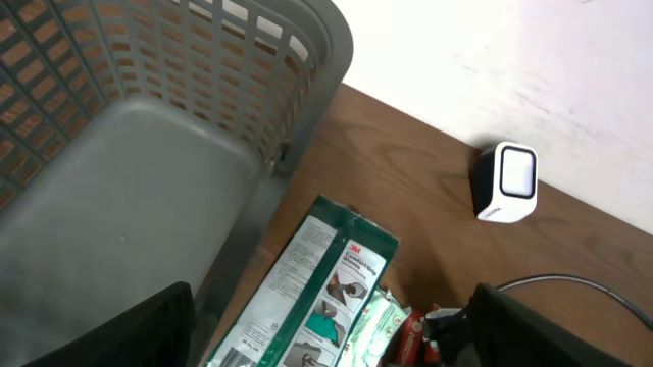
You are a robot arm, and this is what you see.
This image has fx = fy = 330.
**Gripper's trailing side when heading for the long green package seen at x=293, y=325, camera view: right or left?**
right

**Turn this picture through a half turn: is the grey basket seen at x=166, y=93 then on the left or right of it?**
right

**Seen from the camera, to align the gripper with the long green package, should I move the gripper left or right?**
left

**To push the grey basket seen at x=166, y=93 off the nearer of the photo's left and right edges, which side of it do I poke, right or left?**
right

